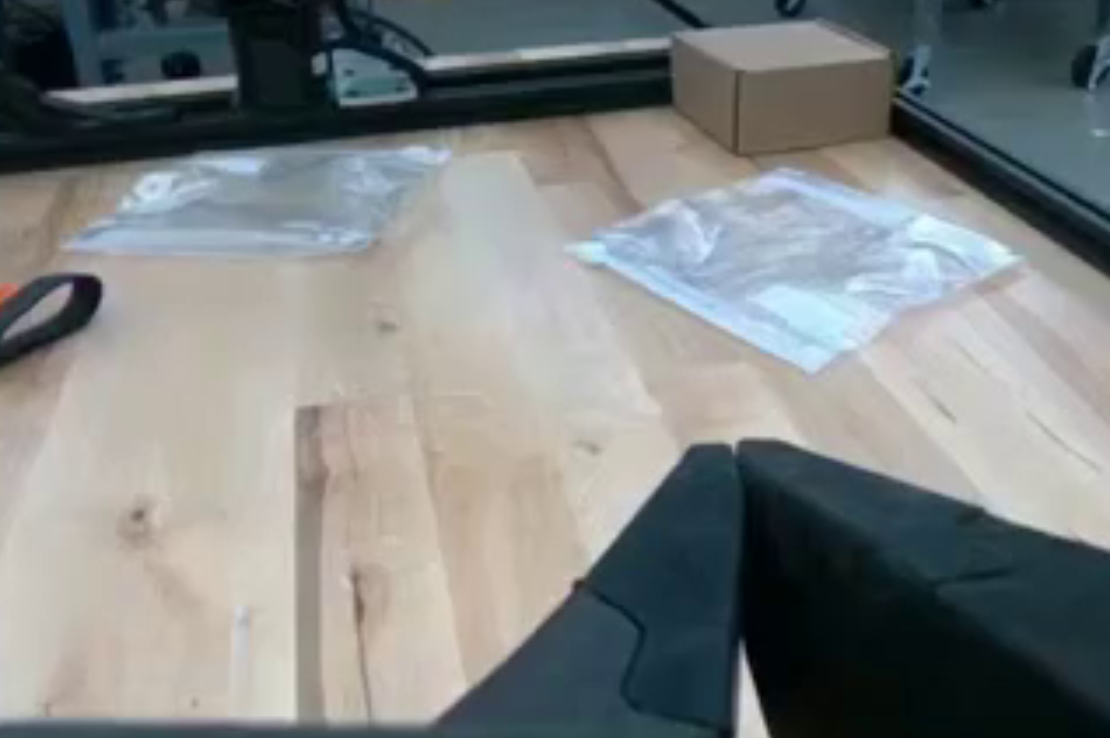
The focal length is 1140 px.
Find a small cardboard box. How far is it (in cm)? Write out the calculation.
Location: (779, 85)
Edges: (673, 96), (889, 78)
Span in the image = sqrt((889 - 673)^2 + (96 - 78)^2) = 217 px
Physical span: about 13.8 cm
Distance = focal length * physical span / span in the image = 1140 * 13.8 / 217 = 72.5 cm
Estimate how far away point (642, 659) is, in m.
0.07
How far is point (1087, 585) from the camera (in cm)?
6.2
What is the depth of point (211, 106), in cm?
73.1
